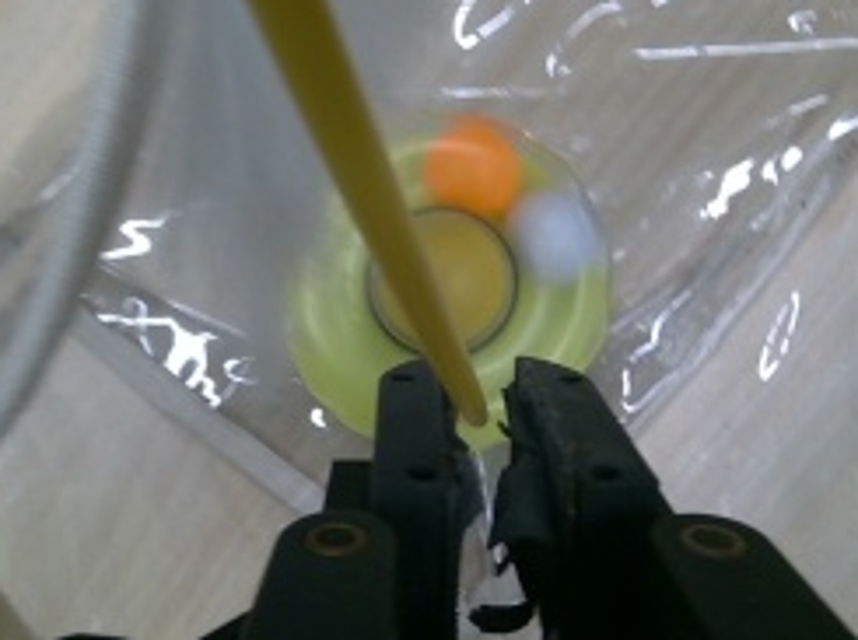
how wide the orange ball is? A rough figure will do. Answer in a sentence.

From the image, the width of the orange ball is estimated at 1 inch.

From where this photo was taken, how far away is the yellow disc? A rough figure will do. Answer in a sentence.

Relative to the camera, the yellow disc sits at a depth of 7 inches.

